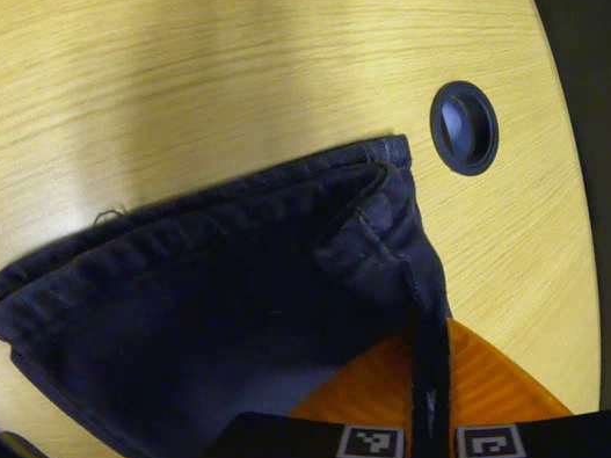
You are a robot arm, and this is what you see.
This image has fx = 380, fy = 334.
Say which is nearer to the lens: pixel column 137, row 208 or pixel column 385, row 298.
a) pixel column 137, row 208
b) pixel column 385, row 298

a

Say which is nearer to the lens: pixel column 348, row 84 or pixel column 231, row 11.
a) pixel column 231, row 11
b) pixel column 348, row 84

a

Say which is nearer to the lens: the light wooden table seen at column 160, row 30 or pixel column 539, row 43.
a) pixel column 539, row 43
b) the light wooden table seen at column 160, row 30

b

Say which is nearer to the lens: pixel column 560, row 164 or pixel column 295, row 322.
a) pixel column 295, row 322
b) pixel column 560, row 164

a

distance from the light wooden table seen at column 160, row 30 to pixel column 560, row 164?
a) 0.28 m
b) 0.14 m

a

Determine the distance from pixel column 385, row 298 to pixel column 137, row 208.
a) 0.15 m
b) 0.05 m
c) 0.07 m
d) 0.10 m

d

